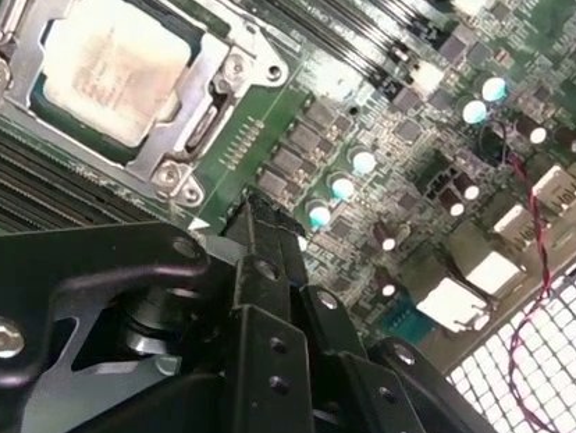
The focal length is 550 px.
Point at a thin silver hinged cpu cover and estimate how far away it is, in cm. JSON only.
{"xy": [25, 63], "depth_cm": 18.6}
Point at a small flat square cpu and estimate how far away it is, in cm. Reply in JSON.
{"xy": [114, 63], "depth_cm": 18.5}
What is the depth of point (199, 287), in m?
0.109
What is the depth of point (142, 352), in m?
0.108
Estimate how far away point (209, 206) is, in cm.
22.0
